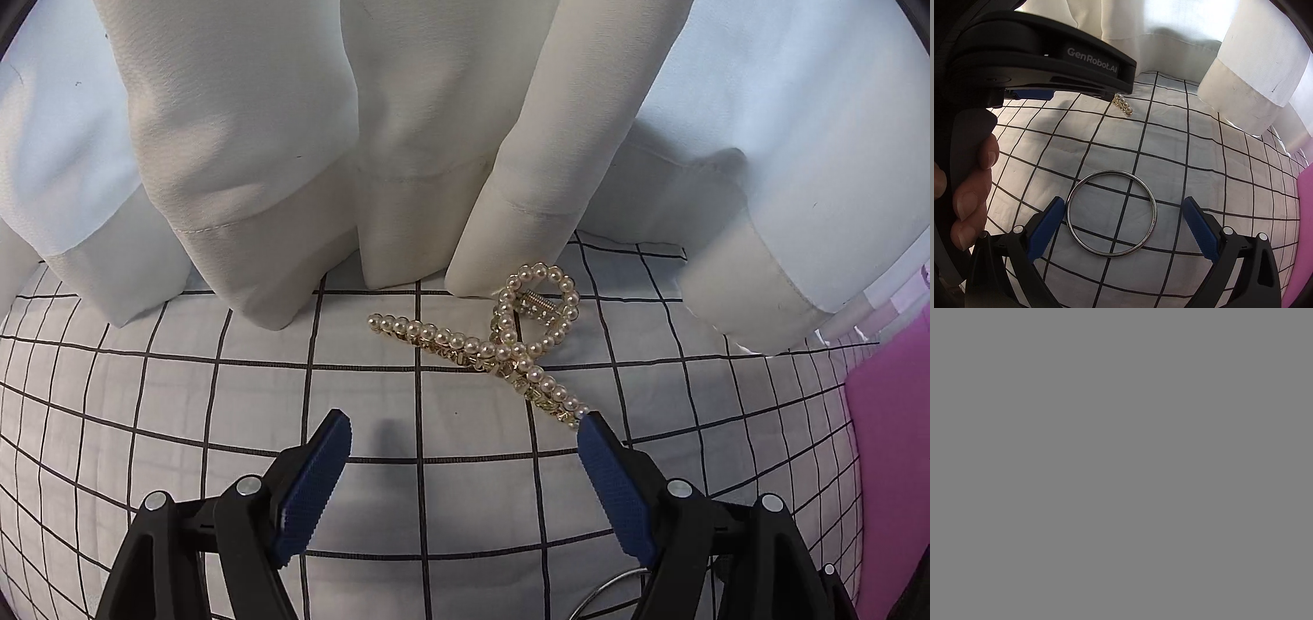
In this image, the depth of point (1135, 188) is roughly 11.5 cm.
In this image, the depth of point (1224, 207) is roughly 10.4 cm.
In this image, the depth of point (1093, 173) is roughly 12.0 cm.
